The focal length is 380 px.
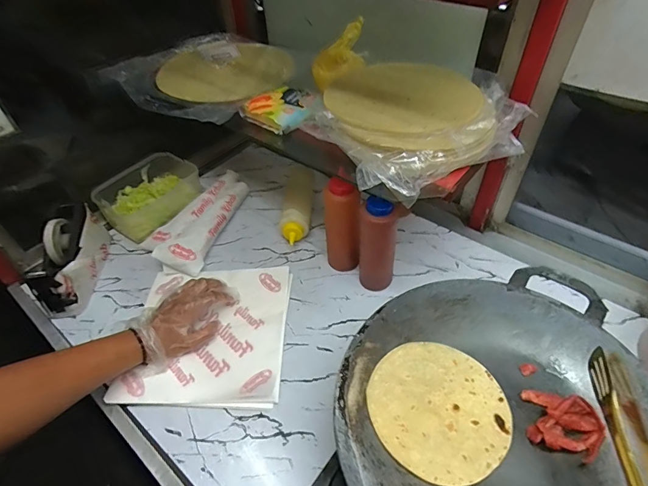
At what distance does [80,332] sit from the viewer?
65.0 cm

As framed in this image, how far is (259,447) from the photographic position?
1.685 feet

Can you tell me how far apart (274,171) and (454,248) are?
460 millimetres

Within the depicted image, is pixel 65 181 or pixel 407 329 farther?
pixel 65 181

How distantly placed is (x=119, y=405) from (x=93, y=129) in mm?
769

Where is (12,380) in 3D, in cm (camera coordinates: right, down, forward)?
(-35.4, 15.7, 43.1)

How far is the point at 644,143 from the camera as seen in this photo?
122.7cm

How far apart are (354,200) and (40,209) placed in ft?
2.151

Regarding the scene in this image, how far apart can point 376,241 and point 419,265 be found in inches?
6.18

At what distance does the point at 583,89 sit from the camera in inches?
21.00

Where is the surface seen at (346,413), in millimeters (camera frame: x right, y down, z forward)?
(23, 180, 404)

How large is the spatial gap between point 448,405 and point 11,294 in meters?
0.771

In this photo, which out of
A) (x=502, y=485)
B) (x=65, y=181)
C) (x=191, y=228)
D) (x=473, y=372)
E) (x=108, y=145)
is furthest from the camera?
(x=108, y=145)

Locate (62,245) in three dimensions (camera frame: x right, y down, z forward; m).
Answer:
(-0.462, 0.005, 0.671)

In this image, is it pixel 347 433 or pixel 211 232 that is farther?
pixel 211 232

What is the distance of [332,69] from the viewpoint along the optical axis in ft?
2.021

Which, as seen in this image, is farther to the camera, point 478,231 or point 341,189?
point 478,231

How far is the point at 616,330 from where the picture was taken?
0.619m

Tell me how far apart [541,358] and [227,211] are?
611 mm

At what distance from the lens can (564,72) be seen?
21.06 inches

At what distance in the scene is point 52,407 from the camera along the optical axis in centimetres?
46.7

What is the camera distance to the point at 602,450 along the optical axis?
37.9cm

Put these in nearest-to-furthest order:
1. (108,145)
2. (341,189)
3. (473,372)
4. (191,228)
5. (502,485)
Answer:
(502,485)
(473,372)
(341,189)
(191,228)
(108,145)
